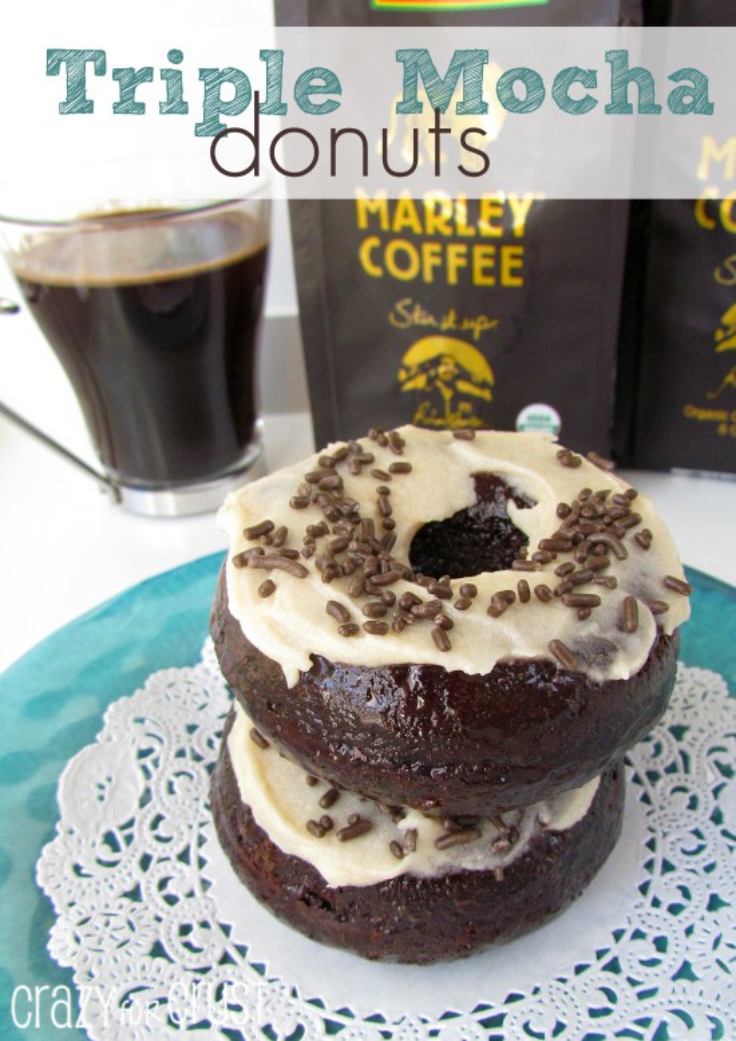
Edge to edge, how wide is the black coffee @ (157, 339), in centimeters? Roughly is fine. 7 centimeters.
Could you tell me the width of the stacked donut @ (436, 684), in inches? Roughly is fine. 3 inches.
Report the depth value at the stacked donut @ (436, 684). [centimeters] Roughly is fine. 26 centimeters.
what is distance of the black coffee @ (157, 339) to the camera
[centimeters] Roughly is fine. 38 centimeters.
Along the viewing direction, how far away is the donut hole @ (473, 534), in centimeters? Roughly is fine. 30 centimeters.
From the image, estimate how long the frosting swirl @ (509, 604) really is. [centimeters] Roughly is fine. 8 centimeters.
